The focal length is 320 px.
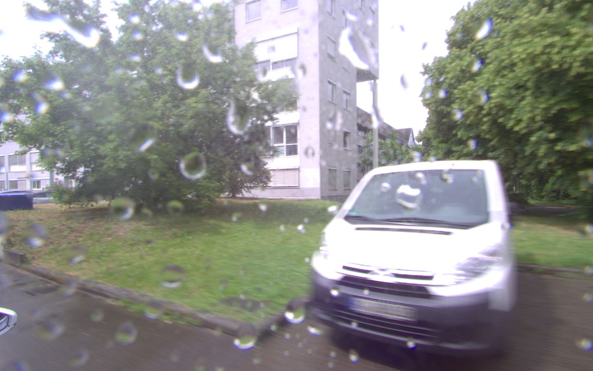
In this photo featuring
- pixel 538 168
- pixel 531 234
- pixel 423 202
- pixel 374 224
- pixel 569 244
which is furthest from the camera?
pixel 538 168

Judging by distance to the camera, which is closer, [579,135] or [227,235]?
[227,235]

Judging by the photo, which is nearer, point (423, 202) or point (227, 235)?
point (423, 202)

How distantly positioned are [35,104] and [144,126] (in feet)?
15.2

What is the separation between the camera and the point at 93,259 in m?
6.46

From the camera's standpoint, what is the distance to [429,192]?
15.2 feet

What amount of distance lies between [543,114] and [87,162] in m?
14.3

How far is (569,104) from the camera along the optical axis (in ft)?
29.6

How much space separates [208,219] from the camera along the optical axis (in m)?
9.53

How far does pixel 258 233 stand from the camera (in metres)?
8.26

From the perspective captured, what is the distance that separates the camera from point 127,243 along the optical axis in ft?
23.9

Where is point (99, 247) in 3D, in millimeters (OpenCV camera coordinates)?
(-4298, 1295, 6838)

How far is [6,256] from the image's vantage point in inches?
272

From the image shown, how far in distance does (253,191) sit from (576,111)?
61.6 feet

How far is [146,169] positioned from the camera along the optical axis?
31.7 feet

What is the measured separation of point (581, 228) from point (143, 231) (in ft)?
46.0

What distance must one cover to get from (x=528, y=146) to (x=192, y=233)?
1225 cm

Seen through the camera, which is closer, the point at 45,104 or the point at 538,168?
the point at 45,104

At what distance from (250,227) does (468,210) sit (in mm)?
5713

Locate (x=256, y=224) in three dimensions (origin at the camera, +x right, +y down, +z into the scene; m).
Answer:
(-1.17, 1.09, 9.23)

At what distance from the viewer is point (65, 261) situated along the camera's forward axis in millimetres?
6450

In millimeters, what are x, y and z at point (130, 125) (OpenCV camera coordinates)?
(-4327, -1494, 8227)

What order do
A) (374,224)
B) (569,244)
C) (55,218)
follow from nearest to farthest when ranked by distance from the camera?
(374,224) < (569,244) < (55,218)
